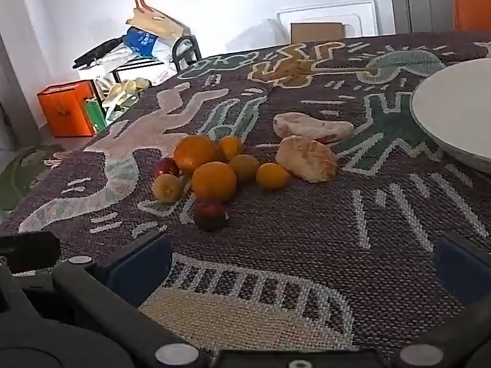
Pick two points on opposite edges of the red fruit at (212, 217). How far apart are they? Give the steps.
Real span ≈ 2.8 cm
Endpoints: (193, 217), (228, 217)
Span in the image = 228 − 193 = 35 px
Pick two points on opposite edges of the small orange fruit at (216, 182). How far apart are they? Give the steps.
Real span ≈ 3.9 cm
Endpoints: (191, 182), (236, 182)
Span in the image = 236 − 191 = 45 px
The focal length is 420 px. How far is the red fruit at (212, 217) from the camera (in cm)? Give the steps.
Depth = focal length × real span / span in the image = 420 × 2.8 / 35 = 33.6 cm
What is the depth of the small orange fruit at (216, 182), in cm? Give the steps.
Depth = focal length × real span / span in the image = 420 × 3.9 / 45 = 36.4 cm
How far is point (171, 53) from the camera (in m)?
1.881
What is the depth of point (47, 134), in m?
2.514
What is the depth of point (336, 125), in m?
0.403
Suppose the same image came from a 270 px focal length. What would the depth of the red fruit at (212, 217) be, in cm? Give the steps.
Depth = focal length × real span / span in the image = 270 × 2.8 / 35 = 21.6 cm
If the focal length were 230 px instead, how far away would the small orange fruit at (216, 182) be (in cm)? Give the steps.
Depth = focal length × real span / span in the image = 230 × 3.9 / 45 = 19.9 cm
